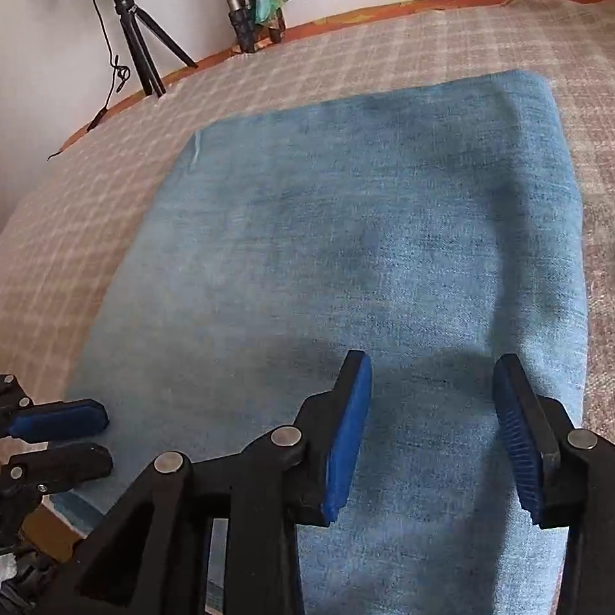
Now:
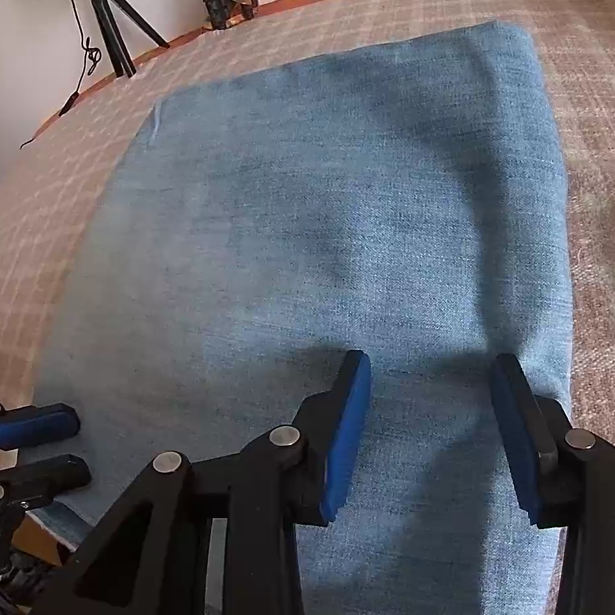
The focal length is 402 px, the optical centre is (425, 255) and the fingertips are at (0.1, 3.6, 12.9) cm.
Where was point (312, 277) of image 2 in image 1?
[345, 291]
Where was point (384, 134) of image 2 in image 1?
[415, 165]
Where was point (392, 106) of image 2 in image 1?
[423, 141]
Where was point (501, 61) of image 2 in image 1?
[523, 101]
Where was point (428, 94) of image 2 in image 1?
[457, 130]
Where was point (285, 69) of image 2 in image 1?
[324, 105]
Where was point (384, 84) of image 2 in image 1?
[417, 121]
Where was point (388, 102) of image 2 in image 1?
[420, 136]
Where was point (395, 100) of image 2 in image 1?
[426, 135]
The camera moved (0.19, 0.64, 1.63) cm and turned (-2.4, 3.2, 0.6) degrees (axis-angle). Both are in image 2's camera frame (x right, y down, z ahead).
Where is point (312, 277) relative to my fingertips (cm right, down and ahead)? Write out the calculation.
Same point in image 1: (345, 291)
Lens distortion: too large to triangulate
Estimated depth ≈ 13.0 cm
Right of the camera = (x − centre x) × depth / focal length = (312 − 425) × 13.0 / 402 = -3.7 cm
Down from the camera = (y − centre y) × depth / focal length = (277 − 255) × 13.0 / 402 = 0.7 cm
Offset = (right, down, depth) − fingertips = (-3.7, 0.7, 13.0) − (0.1, 3.6, 12.9) = (-3.8, -2.9, 0.1) cm
Between the fingers? no
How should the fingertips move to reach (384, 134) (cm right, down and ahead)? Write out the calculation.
Same point in image 1: (415, 165)
Lens distortion: too large to triangulate
Estimated depth ≈ 14.6 cm
Right of the camera ≈ -1.6 cm
Down from the camera ≈ -4.6 cm
Offset = (right, down, depth) − fingertips = (-1.6, -4.6, 14.6) − (0.1, 3.6, 12.9) = (-1.7, -8.2, 1.7) cm
Between the fingers? no
